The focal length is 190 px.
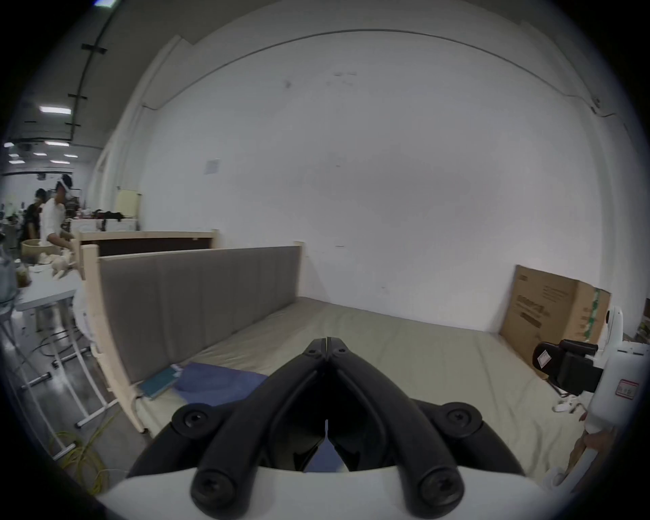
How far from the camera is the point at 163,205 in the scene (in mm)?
1879

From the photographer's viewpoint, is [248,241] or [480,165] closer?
[480,165]

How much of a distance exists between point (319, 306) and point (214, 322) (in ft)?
2.27

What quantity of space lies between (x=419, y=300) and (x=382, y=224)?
54.2 cm

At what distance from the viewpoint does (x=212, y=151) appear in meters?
1.53

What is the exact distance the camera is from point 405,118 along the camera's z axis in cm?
101.6

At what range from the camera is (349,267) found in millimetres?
1239

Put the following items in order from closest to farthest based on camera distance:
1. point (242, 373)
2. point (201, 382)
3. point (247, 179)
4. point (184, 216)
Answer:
point (201, 382) → point (242, 373) → point (247, 179) → point (184, 216)

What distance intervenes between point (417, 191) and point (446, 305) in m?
0.75

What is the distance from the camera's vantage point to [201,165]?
1586 millimetres

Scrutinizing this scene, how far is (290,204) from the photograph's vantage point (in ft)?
4.34

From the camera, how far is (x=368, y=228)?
3.868 feet

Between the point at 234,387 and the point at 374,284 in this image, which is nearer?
the point at 234,387

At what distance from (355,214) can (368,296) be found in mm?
538

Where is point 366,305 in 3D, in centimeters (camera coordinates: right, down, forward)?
(27.1, 29.5, 122.5)

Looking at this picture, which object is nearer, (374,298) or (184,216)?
(374,298)

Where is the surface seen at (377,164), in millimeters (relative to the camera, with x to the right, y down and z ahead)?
(337, -628, 1119)

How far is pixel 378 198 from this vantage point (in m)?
1.14

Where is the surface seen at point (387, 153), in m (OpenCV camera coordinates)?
(0.405, -0.697, 1.090)

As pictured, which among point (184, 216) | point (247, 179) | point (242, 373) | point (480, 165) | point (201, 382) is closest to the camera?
point (201, 382)

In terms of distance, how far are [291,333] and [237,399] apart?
0.43m

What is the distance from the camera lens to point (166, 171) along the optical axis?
1.83 meters

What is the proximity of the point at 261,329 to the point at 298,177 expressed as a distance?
103.1 centimetres
